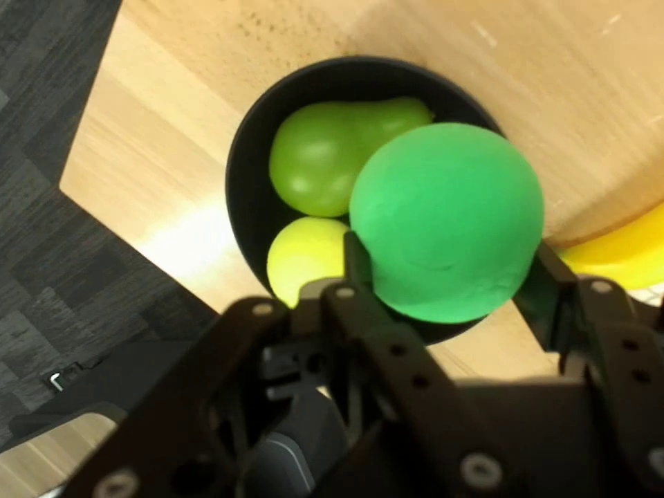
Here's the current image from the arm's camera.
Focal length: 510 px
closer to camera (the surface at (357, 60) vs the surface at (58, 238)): The surface at (357, 60)
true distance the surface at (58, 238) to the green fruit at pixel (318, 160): 1752mm
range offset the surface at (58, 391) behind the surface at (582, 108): 1964mm
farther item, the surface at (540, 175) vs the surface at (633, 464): The surface at (540, 175)
